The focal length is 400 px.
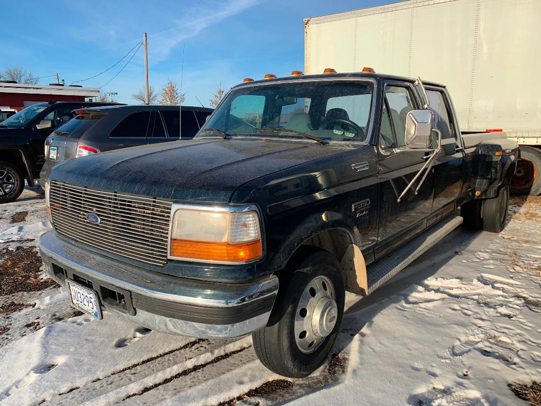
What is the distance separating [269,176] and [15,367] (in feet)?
7.27

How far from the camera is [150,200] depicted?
221cm

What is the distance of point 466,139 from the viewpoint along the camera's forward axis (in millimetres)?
5488

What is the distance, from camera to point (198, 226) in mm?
2094

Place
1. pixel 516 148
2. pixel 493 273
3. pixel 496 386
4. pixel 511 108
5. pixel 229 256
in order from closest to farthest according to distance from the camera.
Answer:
pixel 229 256 < pixel 496 386 < pixel 493 273 < pixel 516 148 < pixel 511 108

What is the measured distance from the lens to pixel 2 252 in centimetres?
505

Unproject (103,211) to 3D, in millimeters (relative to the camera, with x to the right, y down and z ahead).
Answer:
(-1046, 51, 2473)

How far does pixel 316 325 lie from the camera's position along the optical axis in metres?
2.54

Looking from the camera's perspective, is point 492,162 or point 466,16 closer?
point 492,162

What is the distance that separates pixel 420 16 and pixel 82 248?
26.0 ft

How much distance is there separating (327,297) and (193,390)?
3.41ft

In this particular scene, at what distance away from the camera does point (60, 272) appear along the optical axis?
2791 millimetres

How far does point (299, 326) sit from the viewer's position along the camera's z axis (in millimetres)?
2479

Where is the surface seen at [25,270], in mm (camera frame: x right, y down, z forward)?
(-2774, 762, 4488)

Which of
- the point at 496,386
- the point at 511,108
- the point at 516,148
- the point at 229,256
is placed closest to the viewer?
the point at 229,256

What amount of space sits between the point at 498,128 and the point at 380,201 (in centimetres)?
613

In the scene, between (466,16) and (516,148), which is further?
(466,16)

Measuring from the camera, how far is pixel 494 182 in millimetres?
5285

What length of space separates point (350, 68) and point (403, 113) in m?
5.70

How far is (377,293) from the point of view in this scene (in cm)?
388

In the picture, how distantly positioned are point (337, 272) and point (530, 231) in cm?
482

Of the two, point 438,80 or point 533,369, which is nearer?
point 533,369

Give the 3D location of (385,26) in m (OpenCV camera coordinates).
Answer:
(2.44, -3.75, 8.40)
